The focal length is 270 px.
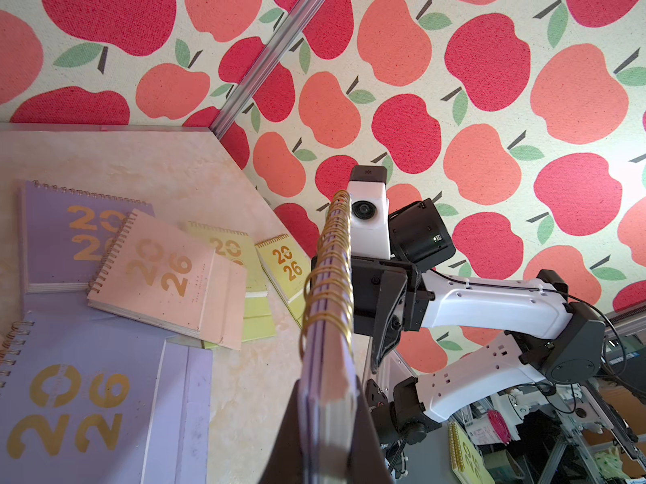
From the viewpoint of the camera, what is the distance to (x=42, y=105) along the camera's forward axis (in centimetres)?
39.4

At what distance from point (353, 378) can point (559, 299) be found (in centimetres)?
42.6

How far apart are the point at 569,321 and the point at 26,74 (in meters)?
0.774

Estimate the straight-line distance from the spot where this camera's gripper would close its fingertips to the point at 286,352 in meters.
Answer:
0.460

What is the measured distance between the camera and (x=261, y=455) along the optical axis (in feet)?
1.243

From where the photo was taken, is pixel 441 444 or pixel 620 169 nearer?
pixel 620 169

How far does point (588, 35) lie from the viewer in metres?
0.529

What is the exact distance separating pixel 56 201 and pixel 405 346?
2.908 feet

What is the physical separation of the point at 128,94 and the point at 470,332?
0.986 metres

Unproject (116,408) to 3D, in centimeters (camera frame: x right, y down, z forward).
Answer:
(-21.7, 16.3, 28.0)

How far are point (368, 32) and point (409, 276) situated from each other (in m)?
0.616

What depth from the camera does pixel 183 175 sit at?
0.562 meters

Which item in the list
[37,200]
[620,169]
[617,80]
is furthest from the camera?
[620,169]

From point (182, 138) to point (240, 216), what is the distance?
0.712ft

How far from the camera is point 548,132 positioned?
596 mm

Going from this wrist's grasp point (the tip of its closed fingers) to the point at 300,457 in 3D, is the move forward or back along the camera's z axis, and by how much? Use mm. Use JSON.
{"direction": "back", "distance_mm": 32}

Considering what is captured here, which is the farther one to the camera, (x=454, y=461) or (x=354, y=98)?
(x=454, y=461)

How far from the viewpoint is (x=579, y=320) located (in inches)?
13.53

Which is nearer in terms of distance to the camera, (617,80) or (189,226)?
(189,226)

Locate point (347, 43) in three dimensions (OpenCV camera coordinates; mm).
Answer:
(58, -449, 647)

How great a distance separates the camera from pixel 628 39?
1.694ft

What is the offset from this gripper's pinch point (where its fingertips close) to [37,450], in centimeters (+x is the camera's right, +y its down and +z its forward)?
(-23.4, 11.3, 12.5)

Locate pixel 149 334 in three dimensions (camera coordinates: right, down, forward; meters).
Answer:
(-0.226, 0.112, 0.349)

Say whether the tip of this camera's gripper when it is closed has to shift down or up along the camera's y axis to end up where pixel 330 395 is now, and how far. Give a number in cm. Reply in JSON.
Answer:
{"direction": "up", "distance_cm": 1.9}

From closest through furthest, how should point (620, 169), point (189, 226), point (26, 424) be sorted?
1. point (26, 424)
2. point (189, 226)
3. point (620, 169)

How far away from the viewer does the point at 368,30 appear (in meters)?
0.626

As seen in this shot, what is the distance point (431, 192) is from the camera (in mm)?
700
